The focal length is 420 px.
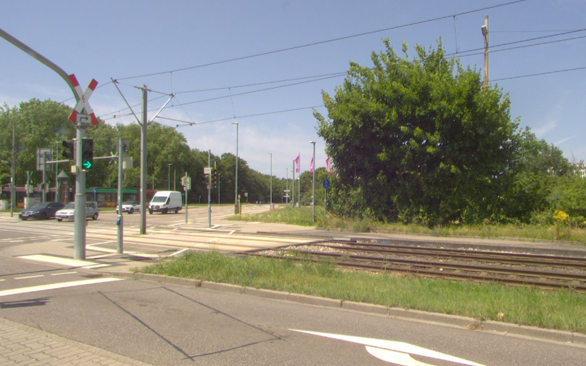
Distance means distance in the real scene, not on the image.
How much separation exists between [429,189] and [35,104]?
7982cm

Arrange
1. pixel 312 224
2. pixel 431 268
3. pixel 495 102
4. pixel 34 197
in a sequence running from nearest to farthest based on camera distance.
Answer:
pixel 431 268
pixel 495 102
pixel 312 224
pixel 34 197

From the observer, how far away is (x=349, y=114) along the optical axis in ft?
79.1

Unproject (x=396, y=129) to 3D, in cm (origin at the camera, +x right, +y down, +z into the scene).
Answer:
(583, -284, 2314)

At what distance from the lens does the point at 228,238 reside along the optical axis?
61.6ft

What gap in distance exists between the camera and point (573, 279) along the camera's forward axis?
9224mm

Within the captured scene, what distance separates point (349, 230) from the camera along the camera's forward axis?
24.3 meters

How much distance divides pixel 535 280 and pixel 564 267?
2.29 metres

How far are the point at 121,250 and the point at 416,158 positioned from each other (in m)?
15.9

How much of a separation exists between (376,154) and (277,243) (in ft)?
34.6

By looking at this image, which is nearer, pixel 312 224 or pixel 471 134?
pixel 471 134

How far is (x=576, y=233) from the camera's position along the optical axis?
1780 centimetres

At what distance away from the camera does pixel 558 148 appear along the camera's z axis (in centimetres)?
6514

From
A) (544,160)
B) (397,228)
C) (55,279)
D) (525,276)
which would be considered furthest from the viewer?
(544,160)

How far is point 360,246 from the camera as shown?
1662cm

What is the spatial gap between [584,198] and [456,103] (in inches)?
295

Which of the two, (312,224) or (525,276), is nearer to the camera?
(525,276)

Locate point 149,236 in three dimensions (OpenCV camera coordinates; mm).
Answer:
(-6657, 2406, 20221)

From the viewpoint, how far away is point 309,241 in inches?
689

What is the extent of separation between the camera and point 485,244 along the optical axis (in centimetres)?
1663

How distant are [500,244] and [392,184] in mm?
8796

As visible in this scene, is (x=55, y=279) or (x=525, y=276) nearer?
(x=55, y=279)

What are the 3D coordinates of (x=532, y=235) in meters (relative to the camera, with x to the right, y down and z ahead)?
(11.17, 2.34, 18.73)
